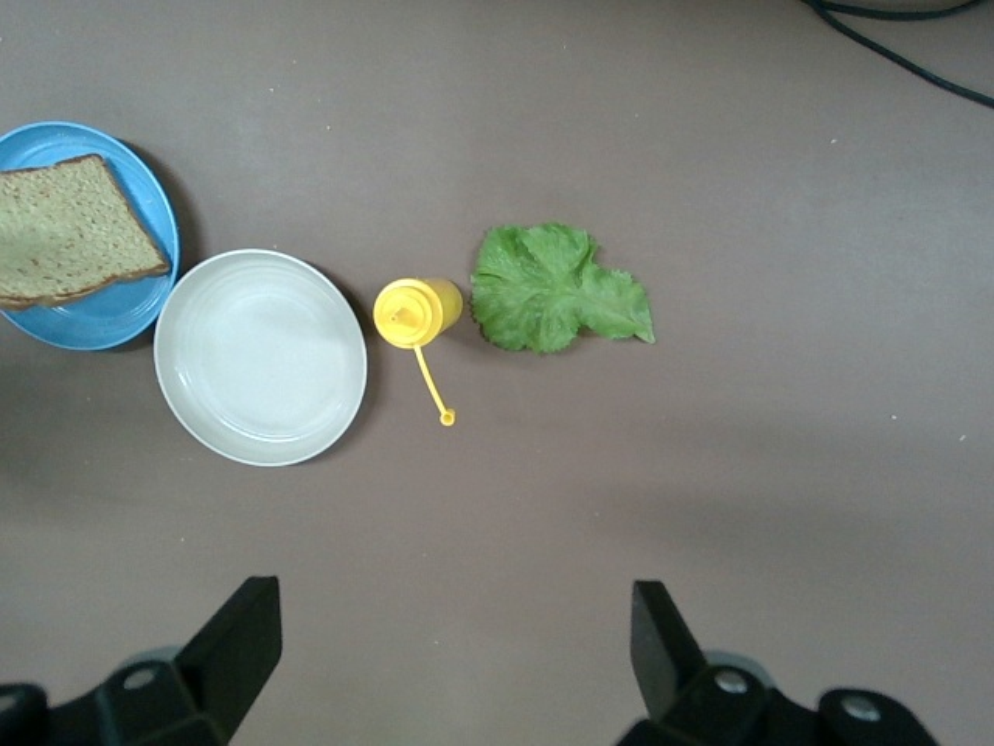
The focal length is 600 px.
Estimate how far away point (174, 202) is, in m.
0.545
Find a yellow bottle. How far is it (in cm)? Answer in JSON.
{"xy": [415, 310], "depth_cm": 39.2}
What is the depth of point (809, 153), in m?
0.497
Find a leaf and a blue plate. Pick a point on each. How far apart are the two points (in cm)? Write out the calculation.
Leaf: pixel (539, 286), depth ≈ 52.3 cm
Blue plate: pixel (115, 314), depth ≈ 56.2 cm
Offset across the image ≈ 39.7 cm
Depth offset = 56.2 − 52.3 = 3.9 cm
Total distance = √(offset across the image² + depth offset²) = √(39.7² + 3.9²) = 39.9 cm
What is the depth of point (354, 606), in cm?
60.7
